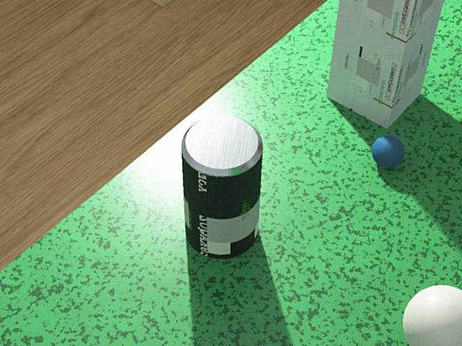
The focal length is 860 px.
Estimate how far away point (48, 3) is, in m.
2.285
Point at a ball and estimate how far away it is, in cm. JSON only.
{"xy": [388, 151], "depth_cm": 80.8}
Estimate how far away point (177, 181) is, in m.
0.817
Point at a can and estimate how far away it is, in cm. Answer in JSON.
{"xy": [221, 185], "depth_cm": 67.6}
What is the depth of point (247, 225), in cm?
73.0
